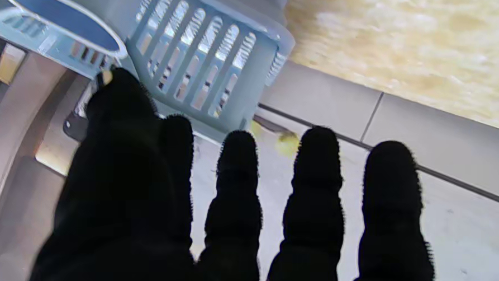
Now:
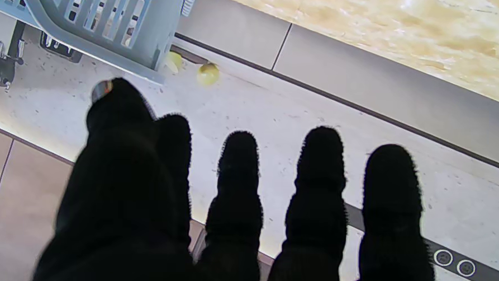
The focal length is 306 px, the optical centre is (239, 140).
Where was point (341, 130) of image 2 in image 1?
[449, 216]
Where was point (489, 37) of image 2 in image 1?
out of view
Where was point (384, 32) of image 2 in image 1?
out of view
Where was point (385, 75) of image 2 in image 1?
out of view
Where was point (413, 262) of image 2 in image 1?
on the gripper
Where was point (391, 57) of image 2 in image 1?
out of view
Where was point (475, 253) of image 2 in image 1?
out of view
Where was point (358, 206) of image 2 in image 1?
out of view
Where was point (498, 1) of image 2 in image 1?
out of view
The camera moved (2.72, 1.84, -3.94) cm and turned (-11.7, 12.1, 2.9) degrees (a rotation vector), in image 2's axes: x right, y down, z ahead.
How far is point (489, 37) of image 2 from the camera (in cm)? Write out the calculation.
In image 1: out of view, so can't triangulate
Estimated depth ≈ 33.7 cm
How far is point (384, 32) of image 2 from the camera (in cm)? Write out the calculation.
In image 1: out of view, so can't triangulate
Estimated depth ≈ 44.1 cm
